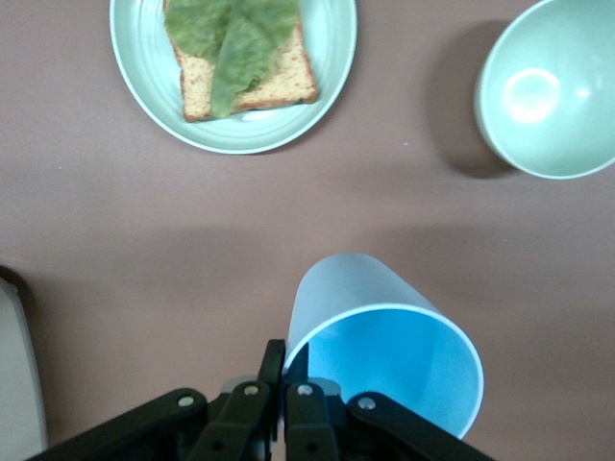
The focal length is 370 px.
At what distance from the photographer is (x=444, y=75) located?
1.079 feet

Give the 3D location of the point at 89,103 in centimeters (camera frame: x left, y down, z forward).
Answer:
(20.1, -12.0, 33.6)

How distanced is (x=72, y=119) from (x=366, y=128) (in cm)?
27.0

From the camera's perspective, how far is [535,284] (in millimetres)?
369

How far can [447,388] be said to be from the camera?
0.149 m

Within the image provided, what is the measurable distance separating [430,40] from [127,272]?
358mm

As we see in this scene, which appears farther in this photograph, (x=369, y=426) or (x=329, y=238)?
(x=329, y=238)

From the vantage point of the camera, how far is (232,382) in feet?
0.425

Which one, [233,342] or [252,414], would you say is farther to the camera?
[233,342]

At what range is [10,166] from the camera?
34.8cm

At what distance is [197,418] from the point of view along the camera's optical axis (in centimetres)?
10.8

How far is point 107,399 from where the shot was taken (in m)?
0.400

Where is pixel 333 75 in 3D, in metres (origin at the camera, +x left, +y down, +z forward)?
(-0.020, -0.135, 0.315)

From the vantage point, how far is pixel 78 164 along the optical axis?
13.70 inches

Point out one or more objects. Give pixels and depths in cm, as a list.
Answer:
- pale-green bowl (553,91): 31.9 cm
- blue cup (384,336): 20.2 cm
- plate (332,58): 31.4 cm

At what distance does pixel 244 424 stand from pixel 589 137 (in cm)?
35.4

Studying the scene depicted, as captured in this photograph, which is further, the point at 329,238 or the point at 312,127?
the point at 329,238

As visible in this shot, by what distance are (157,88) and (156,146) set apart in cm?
5.2
